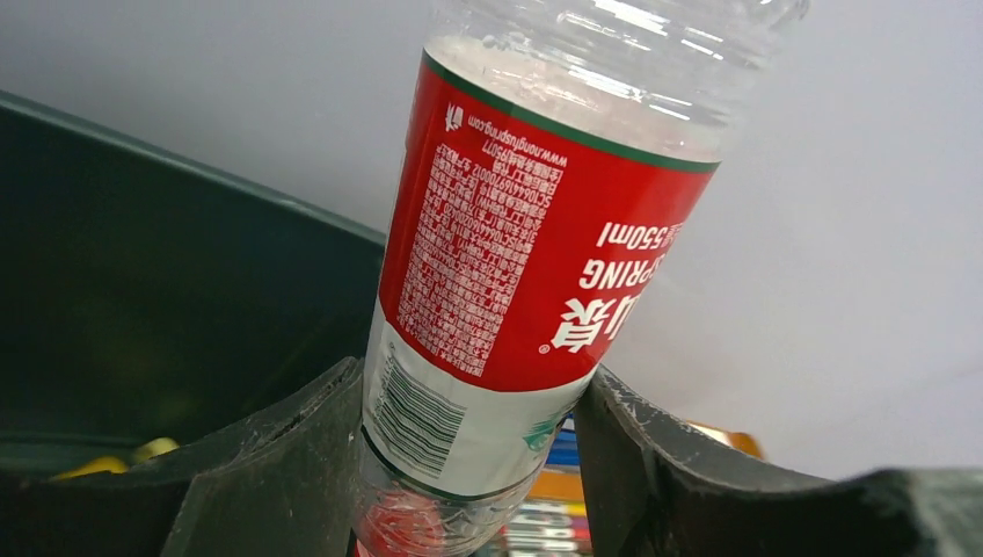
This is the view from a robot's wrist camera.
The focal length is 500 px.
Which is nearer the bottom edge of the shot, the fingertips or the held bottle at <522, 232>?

the fingertips

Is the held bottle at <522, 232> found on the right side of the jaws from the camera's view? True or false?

true

